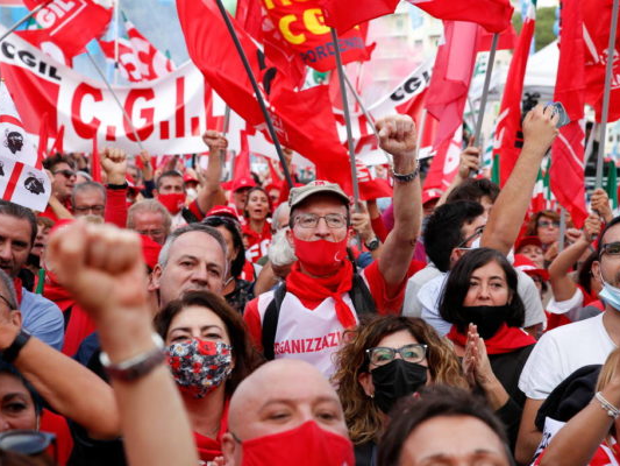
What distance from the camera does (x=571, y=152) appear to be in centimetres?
655

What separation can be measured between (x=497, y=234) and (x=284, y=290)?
1.02m

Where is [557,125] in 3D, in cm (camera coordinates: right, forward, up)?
(114, 439, 50)

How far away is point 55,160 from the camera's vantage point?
7.89m

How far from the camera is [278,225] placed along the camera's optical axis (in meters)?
6.02

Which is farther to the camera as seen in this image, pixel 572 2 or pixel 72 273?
pixel 572 2

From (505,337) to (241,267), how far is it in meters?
1.80

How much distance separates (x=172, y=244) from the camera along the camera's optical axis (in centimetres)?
423

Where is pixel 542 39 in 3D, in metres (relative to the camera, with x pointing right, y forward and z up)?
(14.59, 59.78, 12.14)

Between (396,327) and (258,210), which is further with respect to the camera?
(258,210)

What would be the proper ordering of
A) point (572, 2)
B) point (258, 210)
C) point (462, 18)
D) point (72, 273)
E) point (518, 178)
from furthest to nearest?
point (258, 210) → point (572, 2) → point (462, 18) → point (518, 178) → point (72, 273)

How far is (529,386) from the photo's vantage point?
357cm

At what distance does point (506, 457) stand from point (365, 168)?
4.19 metres

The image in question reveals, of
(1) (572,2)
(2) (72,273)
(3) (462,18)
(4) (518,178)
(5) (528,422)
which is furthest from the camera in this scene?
(1) (572,2)

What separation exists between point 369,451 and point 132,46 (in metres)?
7.61

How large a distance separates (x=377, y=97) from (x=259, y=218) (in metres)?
2.96

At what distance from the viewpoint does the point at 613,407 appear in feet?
9.02

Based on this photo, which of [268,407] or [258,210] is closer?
[268,407]

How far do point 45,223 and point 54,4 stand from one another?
381 cm

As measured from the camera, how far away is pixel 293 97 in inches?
233

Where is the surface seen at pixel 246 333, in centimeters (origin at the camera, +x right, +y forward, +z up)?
(-24, 355, -37)

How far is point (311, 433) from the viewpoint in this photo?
7.91 feet

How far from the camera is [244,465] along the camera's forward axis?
2.46 m
